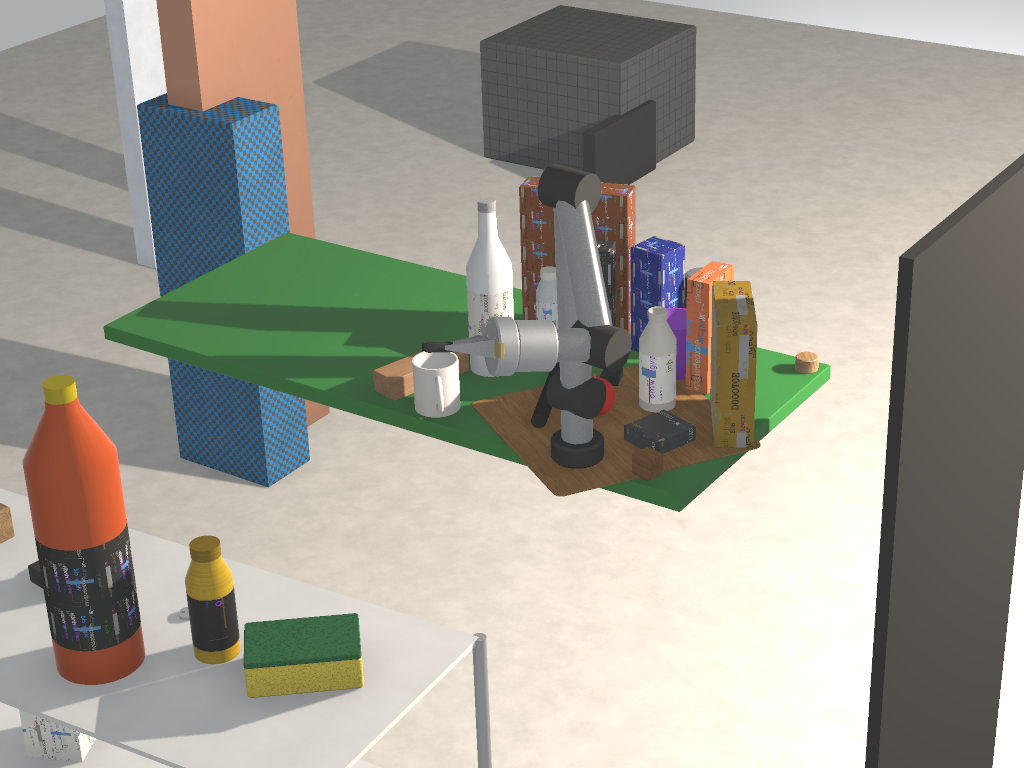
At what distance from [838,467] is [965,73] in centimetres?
304.9

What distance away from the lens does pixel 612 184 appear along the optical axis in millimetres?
3225

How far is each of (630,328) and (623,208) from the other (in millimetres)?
230

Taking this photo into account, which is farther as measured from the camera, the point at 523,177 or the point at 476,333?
the point at 523,177

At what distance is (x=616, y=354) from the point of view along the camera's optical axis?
262.6 cm

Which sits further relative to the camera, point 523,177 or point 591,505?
point 523,177

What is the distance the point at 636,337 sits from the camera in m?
3.23

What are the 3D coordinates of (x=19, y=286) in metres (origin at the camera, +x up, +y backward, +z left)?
(0.281, -5.470, 1.419)

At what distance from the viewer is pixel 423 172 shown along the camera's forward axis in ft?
20.38

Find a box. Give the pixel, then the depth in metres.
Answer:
(733,364), 2.861 metres

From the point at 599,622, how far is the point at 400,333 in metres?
0.85

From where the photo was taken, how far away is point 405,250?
18.454 ft

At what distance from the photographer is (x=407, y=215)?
587.5 cm

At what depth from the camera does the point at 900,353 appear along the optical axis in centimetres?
248.1

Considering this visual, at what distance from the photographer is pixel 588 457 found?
113.07 inches

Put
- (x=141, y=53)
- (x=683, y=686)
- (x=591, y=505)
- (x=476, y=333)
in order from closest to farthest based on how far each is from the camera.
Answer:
1. (x=476, y=333)
2. (x=683, y=686)
3. (x=591, y=505)
4. (x=141, y=53)

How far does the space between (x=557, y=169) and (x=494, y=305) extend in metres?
0.46

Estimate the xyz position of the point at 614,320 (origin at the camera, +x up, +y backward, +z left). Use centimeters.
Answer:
(10.9, -326.2, -17.6)
